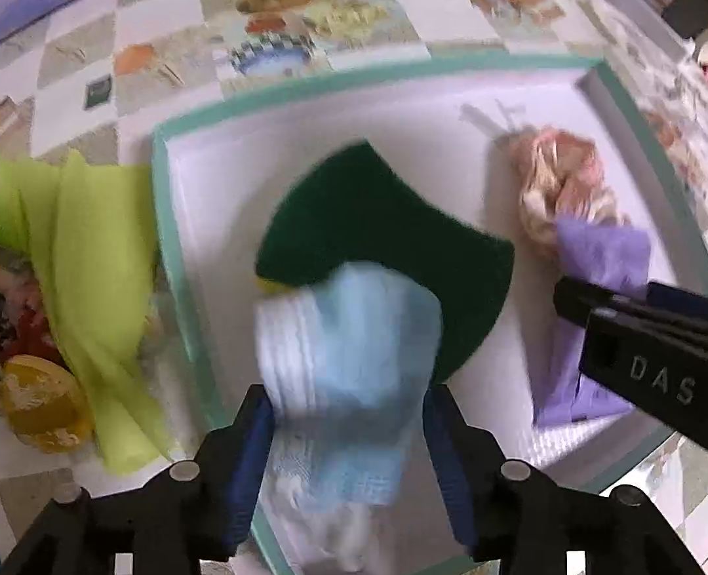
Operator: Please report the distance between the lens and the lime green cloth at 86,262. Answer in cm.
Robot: Approximately 16.3 centimetres.
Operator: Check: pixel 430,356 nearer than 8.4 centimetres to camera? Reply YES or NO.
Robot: NO
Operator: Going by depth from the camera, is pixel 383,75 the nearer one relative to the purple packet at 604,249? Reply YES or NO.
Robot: NO
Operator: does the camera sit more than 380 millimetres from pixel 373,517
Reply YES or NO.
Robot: NO
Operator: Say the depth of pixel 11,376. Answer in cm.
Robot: Approximately 12.6 centimetres.
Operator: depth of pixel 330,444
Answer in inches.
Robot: 4.6 inches or so.
